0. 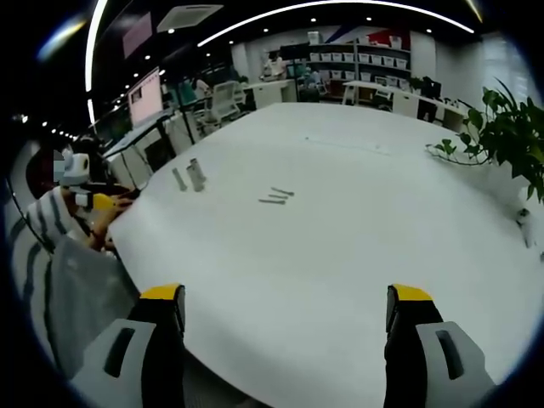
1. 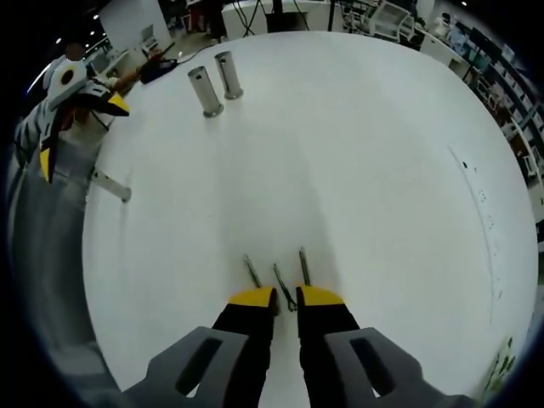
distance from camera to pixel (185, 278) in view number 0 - 23.6 cm
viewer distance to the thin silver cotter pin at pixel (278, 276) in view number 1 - 12.6 cm
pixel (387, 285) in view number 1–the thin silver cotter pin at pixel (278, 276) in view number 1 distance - 8.9 cm
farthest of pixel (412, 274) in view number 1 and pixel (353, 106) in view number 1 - pixel (353, 106) in view number 1
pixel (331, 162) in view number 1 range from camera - 15.6 cm
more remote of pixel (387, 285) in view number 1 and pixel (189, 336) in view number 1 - pixel (387, 285) in view number 1
